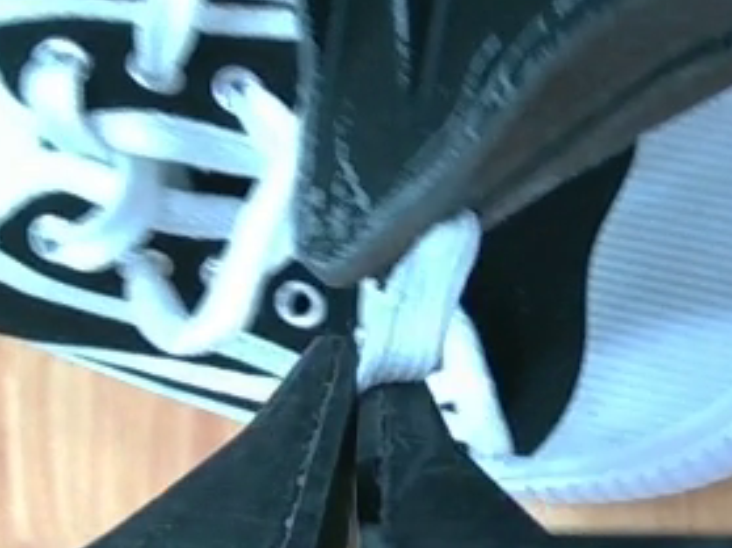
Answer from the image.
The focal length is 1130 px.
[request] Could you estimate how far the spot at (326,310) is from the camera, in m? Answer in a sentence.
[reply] Measured from the camera, the spot at (326,310) is 0.21 m away.
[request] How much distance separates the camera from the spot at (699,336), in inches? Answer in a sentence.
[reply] The distance between the lens and the spot at (699,336) is 8 in.
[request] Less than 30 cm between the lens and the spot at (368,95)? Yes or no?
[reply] yes
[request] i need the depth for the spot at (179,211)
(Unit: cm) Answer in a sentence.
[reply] The camera sees the spot at (179,211) at a depth of 19 cm.
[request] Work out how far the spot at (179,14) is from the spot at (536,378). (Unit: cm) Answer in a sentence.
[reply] Going straight from the spot at (179,14) to the spot at (536,378) covers 9 cm.
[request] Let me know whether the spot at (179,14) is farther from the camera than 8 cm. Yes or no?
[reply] yes
